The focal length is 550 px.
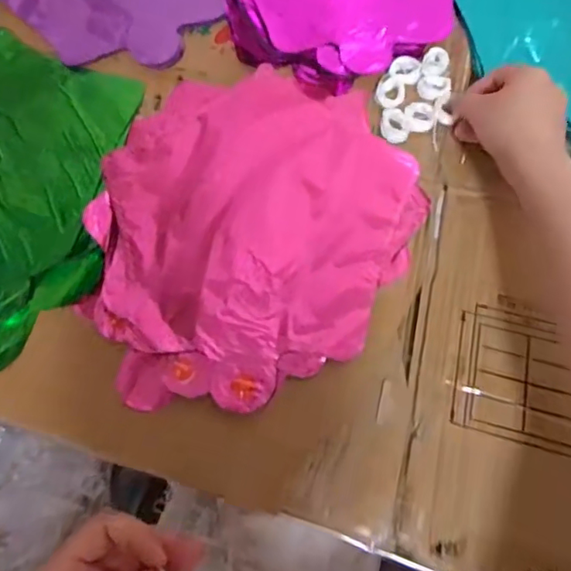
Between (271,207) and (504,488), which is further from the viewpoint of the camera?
(271,207)

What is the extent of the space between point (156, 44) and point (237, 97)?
0.099 meters

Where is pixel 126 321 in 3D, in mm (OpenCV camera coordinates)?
(-112, 20, 393)

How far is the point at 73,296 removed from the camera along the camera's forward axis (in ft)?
1.358

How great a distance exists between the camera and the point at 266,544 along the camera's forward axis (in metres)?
0.471

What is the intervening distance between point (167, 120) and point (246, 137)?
71 mm

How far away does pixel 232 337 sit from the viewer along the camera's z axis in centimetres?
38.4

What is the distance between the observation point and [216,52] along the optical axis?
1.559ft

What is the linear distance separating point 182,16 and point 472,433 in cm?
41.9

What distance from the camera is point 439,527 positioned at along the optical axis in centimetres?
36.5

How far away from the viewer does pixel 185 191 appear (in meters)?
0.420

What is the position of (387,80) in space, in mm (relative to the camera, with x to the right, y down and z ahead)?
(88, -179, 446)

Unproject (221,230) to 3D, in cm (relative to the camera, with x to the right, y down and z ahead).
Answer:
(-4.8, -4.5, 40.7)

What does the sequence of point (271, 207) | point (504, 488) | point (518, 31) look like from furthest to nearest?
point (518, 31) → point (271, 207) → point (504, 488)

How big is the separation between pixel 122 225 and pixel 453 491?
286 millimetres

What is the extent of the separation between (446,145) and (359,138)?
7.1 centimetres

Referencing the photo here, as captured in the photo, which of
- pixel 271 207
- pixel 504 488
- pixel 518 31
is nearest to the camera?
pixel 504 488

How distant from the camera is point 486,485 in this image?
365mm

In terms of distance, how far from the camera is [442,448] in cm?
37.6

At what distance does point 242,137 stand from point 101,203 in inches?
4.87

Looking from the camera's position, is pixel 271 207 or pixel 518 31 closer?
pixel 271 207

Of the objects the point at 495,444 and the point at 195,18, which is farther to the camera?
the point at 195,18

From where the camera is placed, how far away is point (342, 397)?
1.262 ft
